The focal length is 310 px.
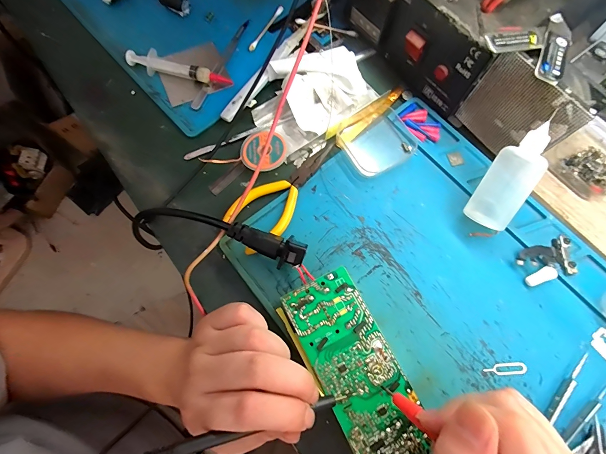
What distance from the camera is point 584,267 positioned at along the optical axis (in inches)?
10.28

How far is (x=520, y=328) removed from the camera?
0.251m

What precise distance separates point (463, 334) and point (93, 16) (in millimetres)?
495

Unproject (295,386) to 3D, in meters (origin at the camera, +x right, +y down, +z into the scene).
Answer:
(-0.004, 0.093, 0.180)

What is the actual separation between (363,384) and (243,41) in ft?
1.166

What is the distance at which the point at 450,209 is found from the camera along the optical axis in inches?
11.09

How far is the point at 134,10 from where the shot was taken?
0.357 metres

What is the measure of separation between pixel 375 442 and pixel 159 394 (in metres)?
0.171

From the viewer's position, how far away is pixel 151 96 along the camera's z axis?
316 mm

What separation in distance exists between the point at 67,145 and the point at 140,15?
906mm

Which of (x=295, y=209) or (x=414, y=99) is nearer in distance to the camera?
(x=295, y=209)

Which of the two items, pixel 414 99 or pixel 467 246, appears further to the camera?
pixel 414 99

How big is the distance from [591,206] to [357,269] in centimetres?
22.8

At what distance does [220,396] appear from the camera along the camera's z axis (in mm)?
180

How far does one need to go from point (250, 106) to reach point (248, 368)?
0.247 meters

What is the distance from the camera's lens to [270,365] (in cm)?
17.8

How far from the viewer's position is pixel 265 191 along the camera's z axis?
0.287 m

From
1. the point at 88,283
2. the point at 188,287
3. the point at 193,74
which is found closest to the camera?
the point at 188,287

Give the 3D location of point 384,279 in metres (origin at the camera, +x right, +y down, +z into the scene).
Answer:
(0.070, 0.045, 0.265)

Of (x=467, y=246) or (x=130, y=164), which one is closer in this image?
(x=467, y=246)

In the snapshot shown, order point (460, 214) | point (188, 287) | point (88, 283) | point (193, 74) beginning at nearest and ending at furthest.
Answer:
point (188, 287) < point (460, 214) < point (193, 74) < point (88, 283)

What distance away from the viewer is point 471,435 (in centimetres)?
13.9

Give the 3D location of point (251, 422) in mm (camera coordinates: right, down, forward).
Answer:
(-28, 106, 168)
